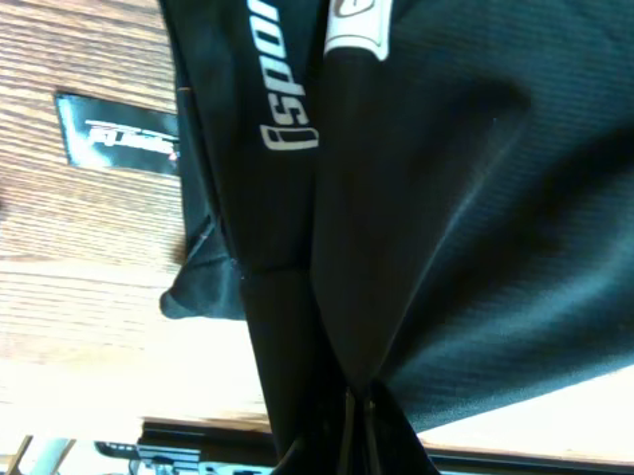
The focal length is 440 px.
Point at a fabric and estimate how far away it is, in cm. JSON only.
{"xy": [497, 183], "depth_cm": 17.8}
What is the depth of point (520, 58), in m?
0.151
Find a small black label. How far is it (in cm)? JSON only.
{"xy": [119, 134], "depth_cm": 17.0}
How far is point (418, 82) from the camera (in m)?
0.149
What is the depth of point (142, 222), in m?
0.203
